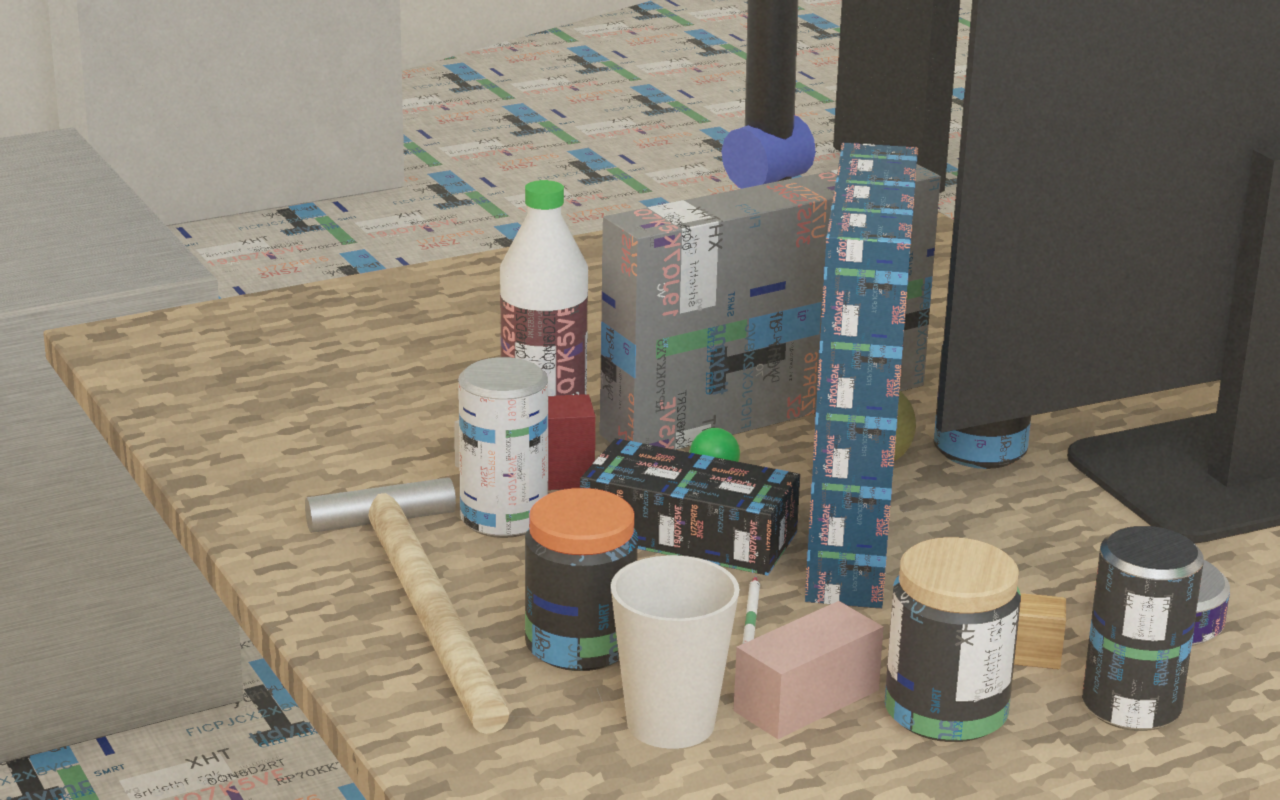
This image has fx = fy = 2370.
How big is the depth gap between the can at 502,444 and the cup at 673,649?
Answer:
0.25 m
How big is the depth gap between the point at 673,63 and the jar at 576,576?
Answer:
3.69 m
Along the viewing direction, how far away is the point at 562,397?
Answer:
1.85 m
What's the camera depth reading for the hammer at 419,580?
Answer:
1.66 m
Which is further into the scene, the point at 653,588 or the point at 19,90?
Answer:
The point at 19,90
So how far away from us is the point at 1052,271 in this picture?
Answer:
1.72 m
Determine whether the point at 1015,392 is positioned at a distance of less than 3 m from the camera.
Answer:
Yes
